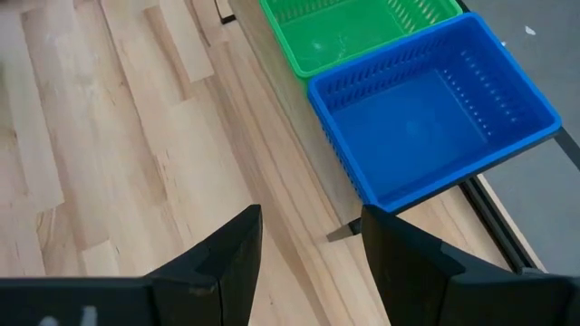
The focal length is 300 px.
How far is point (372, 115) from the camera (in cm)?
27.4
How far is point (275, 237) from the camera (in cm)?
40.7
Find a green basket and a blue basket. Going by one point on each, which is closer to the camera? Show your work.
Green basket: at (329, 31), depth ≈ 31.9 cm
Blue basket: at (431, 108), depth ≈ 27.6 cm
Comparison: 27.6 < 31.9
Closer: blue basket
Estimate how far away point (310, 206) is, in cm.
41.9
